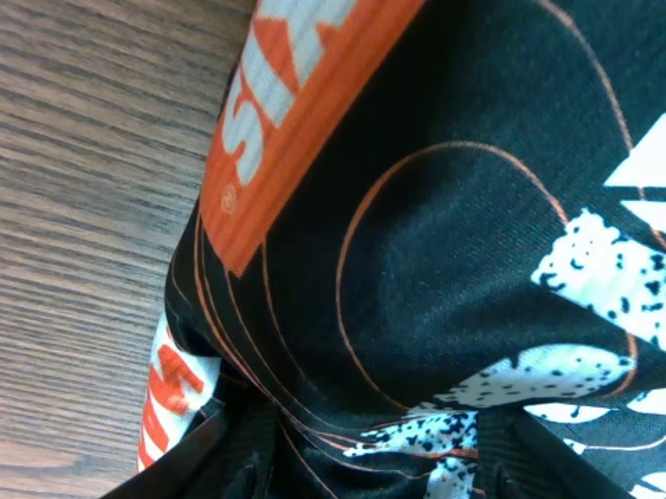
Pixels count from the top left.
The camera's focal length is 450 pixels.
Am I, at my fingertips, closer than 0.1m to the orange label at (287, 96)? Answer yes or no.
yes

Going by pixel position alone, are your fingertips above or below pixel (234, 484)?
above

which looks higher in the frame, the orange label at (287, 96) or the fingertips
the orange label at (287, 96)

